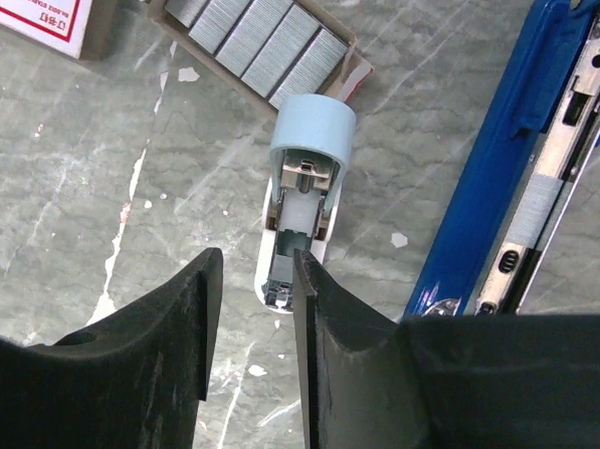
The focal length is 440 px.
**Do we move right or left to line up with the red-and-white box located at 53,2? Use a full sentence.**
With respect to the fingers, the red-and-white box located at 53,2 is located on the left.

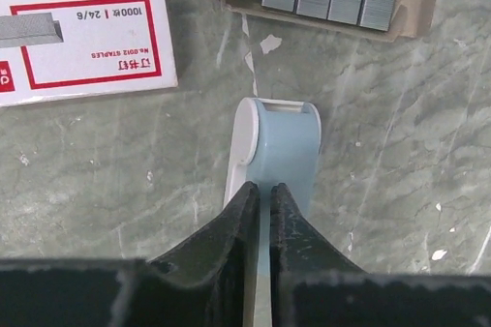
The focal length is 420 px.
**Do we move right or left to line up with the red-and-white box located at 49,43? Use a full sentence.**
With respect to the fingers, the red-and-white box located at 49,43 is located on the left.

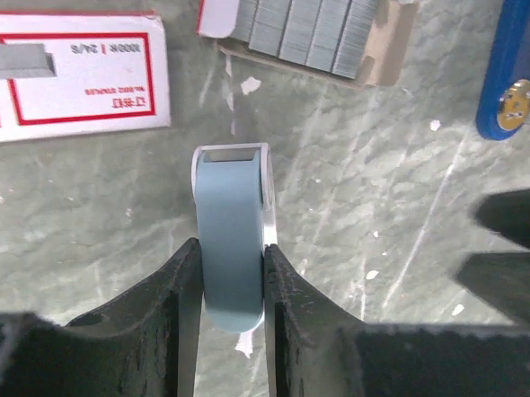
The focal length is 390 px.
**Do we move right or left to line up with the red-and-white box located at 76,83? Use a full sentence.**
With respect to the fingers, the red-and-white box located at 76,83 is located on the left.

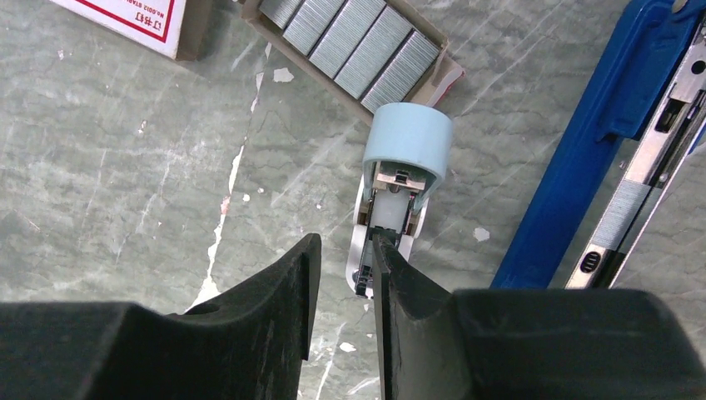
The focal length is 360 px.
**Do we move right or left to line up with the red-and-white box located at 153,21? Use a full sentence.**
With respect to the fingers, the red-and-white box is located on the left.

